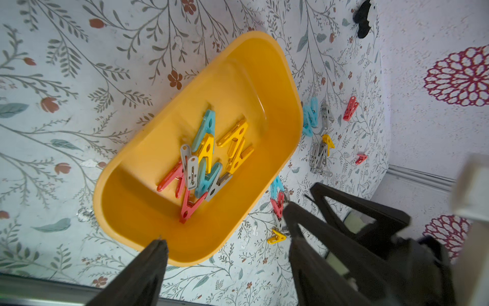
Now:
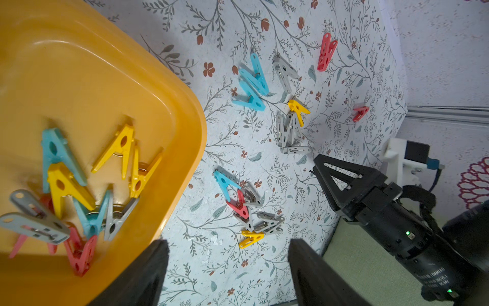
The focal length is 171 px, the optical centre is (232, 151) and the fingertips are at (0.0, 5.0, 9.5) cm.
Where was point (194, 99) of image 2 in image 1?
[301, 113]
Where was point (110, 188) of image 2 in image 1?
[219, 162]
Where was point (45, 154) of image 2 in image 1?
[205, 125]
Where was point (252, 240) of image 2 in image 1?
[277, 239]
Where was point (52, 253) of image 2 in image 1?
[174, 197]
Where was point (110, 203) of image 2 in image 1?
[219, 172]
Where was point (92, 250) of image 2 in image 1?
[199, 204]
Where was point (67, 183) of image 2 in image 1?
[211, 148]
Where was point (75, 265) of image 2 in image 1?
[184, 213]
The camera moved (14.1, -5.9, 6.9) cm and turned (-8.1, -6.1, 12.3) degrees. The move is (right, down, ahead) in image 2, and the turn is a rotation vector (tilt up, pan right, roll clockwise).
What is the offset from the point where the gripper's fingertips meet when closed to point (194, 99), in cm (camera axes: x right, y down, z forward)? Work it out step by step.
In image 1: (301, 113)
Lens distortion: small
With the camera's turn undone = (301, 113) rotated by (8.1, 6.1, -12.3) degrees = (314, 67)
Disparity in x = 314 - 194 = 120 px
Pixels from centre = 314 - 232 = 82 px
Depth = (focal length · move right - pixels from centre · move ahead) / disparity = (171 · 14.1 - 82 · 6.9) / 120 = (2411.1 - 565.8) / 120 = 1845.3 / 120 = 15.4 cm
Right of the camera ≈ -3.4 cm
Down from the camera ≈ -4.4 cm
Offset = (right, down, depth) - fingertips = (-3.4, -4.4, 15.4) - (0.0, 5.0, 9.5) = (-3.4, -9.4, 5.9) cm
Between the fingers? no
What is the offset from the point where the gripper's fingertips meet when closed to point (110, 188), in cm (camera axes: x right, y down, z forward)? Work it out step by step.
In image 1: (219, 162)
Lens distortion: small
With the camera's turn undone = (219, 162) rotated by (8.1, 6.1, -12.3) degrees = (237, 139)
Disparity in x = 237 - 110 = 127 px
Pixels from centre = 237 - 232 = 5 px
Depth = (focal length · move right - pixels from centre · move ahead) / disparity = (171 · 14.1 - 5 · 6.9) / 127 = (2411.1 - 34.5) / 127 = 2376.6 / 127 = 18.7 cm
Right of the camera ≈ -13.3 cm
Down from the camera ≈ 3.8 cm
Offset = (right, down, depth) - fingertips = (-13.3, 3.8, 18.7) - (0.0, 5.0, 9.5) = (-13.3, -1.2, 9.2) cm
Between the fingers? no
